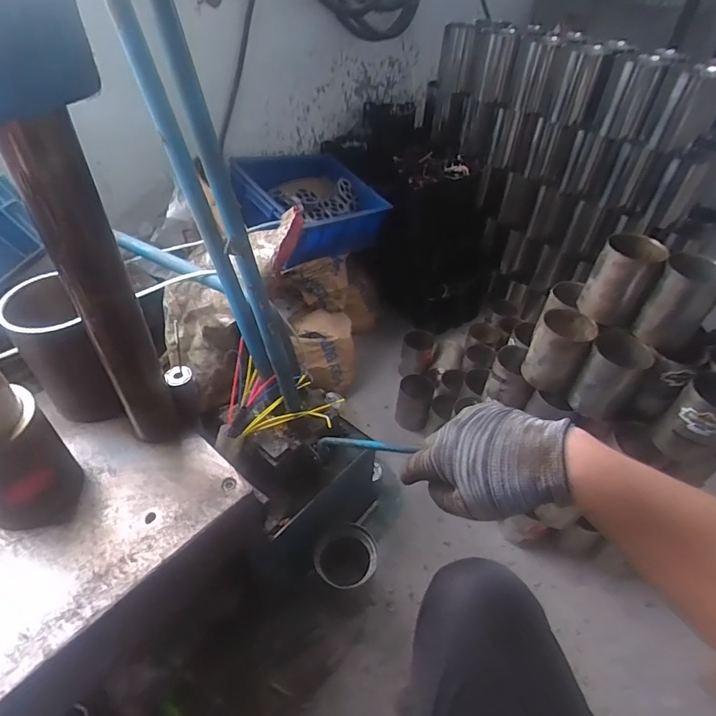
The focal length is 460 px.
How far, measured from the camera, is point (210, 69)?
1084mm

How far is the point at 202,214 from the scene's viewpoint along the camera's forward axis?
60.8 centimetres

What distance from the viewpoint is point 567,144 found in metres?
1.284

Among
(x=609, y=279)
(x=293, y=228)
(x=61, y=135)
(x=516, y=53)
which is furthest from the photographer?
(x=516, y=53)

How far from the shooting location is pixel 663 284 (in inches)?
27.77

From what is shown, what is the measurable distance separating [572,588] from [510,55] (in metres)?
1.343

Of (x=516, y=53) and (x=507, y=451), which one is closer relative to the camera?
(x=507, y=451)

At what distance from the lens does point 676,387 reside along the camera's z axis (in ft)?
2.416

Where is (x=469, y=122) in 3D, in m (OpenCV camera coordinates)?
(0.346, -0.730, 1.425)

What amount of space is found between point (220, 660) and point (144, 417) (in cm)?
49.0

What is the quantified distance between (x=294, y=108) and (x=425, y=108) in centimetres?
47.0

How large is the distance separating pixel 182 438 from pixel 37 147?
426mm

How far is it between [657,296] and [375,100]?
4.016 feet

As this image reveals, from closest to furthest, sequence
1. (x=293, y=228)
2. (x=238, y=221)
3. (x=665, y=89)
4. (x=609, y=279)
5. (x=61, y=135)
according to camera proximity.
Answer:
(x=61, y=135), (x=238, y=221), (x=609, y=279), (x=293, y=228), (x=665, y=89)

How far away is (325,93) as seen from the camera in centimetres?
140.3

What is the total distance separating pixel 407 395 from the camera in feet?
3.993

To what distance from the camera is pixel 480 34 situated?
1289 millimetres

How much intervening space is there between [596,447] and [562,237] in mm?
1160

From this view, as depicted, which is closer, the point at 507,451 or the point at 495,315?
the point at 507,451

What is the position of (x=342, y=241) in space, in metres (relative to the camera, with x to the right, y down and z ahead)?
(-0.042, -0.323, 1.278)

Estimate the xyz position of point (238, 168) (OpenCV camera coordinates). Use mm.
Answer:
(-302, -477, 1159)

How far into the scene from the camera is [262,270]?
83.9cm

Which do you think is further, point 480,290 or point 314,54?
point 480,290
